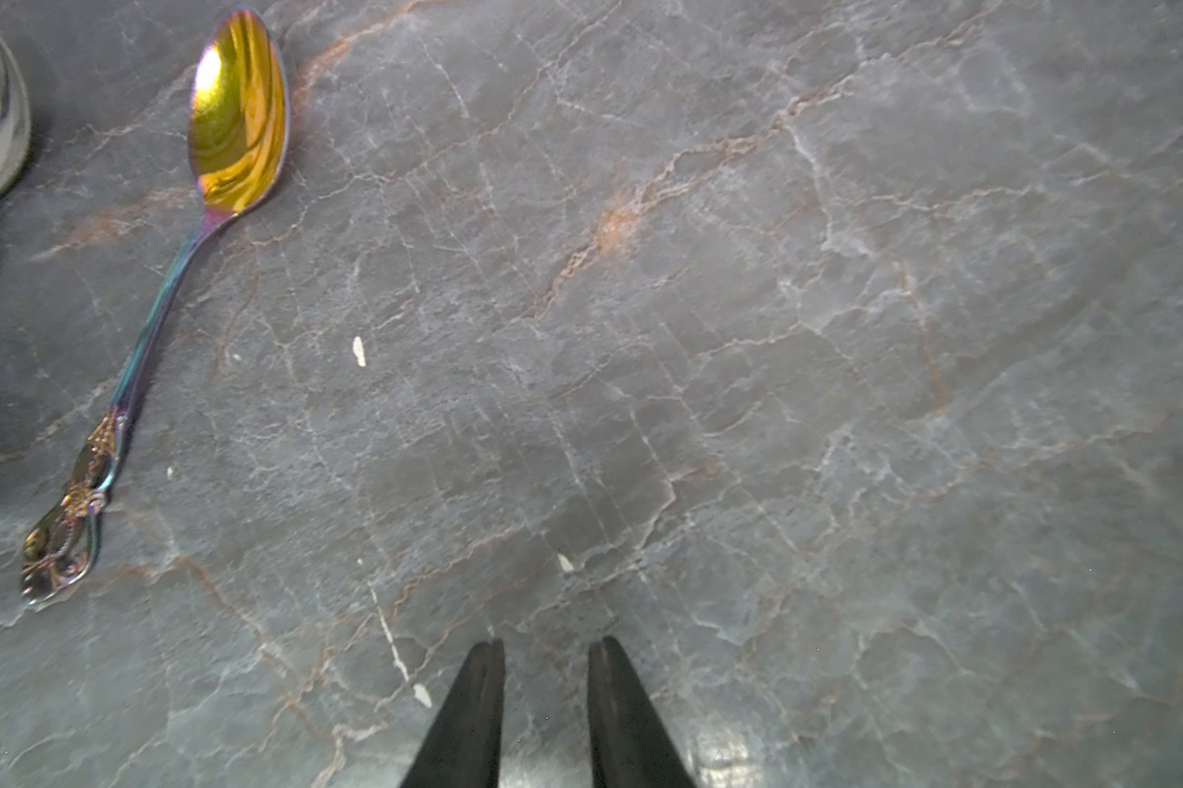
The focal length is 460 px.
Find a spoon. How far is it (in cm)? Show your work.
Position in the image: (240, 99)
Endpoints: (68, 587), (269, 35)
Size in the image = √((269 − 68)² + (587 − 35)²) = 587 px
True size ≈ 15.9 cm
Depth = focal length × true size ÷ size in the image = 460 × 15.9 ÷ 587 = 12.5 cm
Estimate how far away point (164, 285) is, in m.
0.144
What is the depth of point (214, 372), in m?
0.139
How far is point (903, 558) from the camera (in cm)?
12.2
